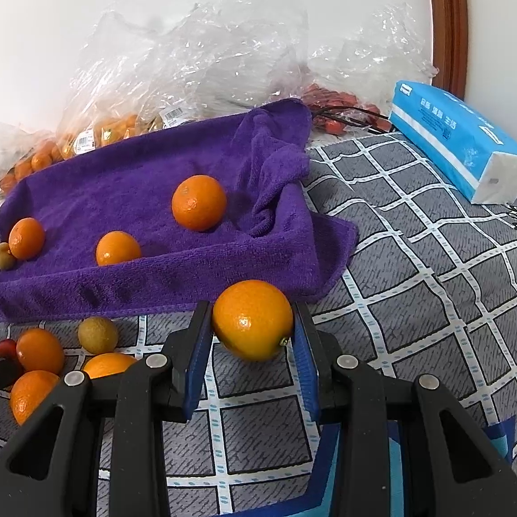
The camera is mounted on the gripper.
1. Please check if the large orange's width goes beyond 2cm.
Yes
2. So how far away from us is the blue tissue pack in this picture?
Around 18.0cm
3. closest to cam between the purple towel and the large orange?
The large orange
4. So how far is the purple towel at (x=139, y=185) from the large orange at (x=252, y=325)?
Around 21.8cm
